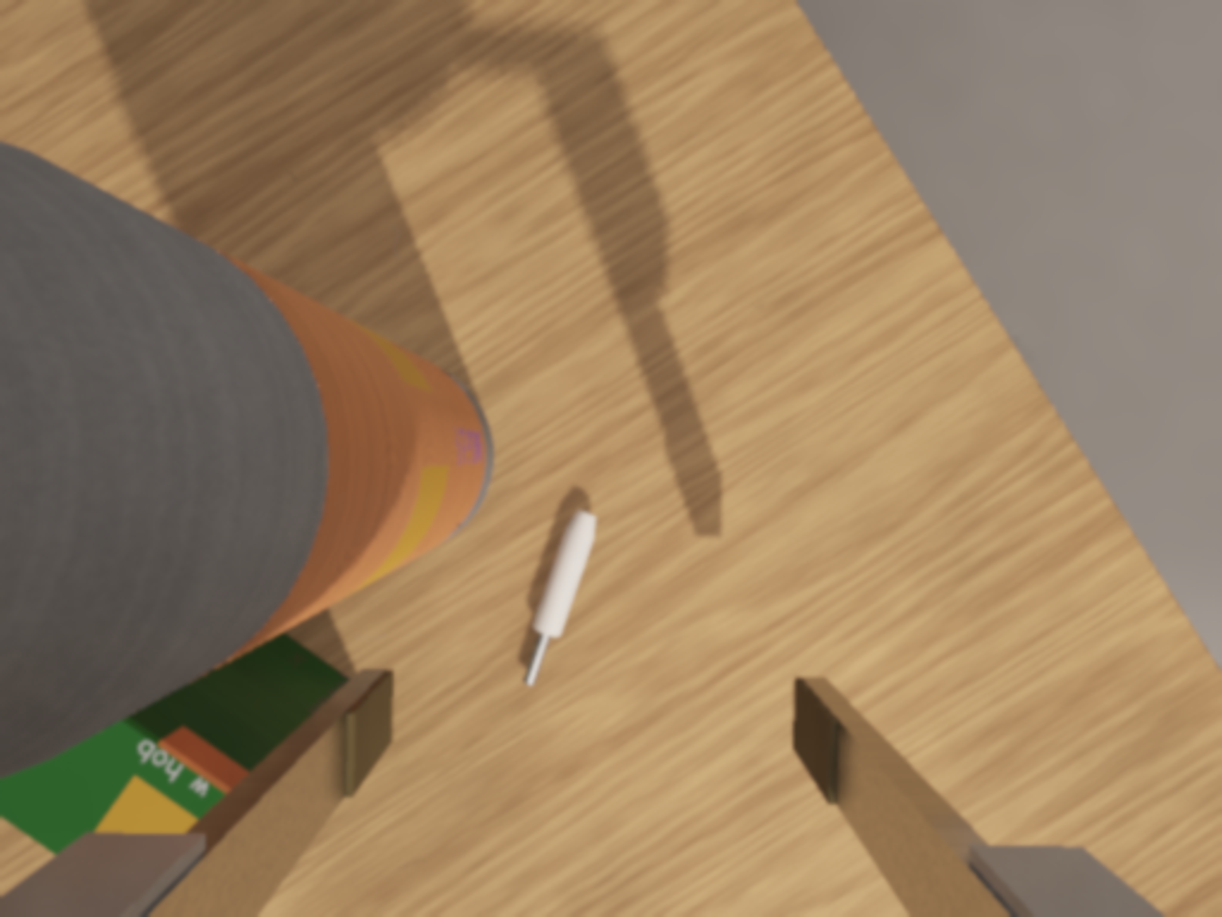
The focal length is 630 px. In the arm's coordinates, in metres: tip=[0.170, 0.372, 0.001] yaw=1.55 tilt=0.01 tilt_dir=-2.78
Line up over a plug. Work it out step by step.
Plug: at (562, 586)
Spot straight below the gripper: (596, 652)
Offset right in the image ~ -0.011 m
Offset up in the image ~ 0.024 m
Image right, in the arm's axes = (cos(yaw), sin(yaw)) = (cos(1.55), sin(1.55)) = (0.021, 1.000)
Image up, in the arm's axes = (-sin(yaw), cos(yaw)) = (-1.000, 0.021)
Move = offset right * image right + offset up * image up = -0.011 * (0.021, 1.000) + 0.024 * (-1.000, 0.021) = (-0.024, -0.010) m
Target = tip + move = (0.170, 0.372) + (-0.024, -0.010) = (0.146, 0.362) m
Distance to move = sqrt((-0.024)**2 + (-0.010)**2) = 0.026 m
Lined up already (within 0.02 m)? 0.026 >= 0.02, so no
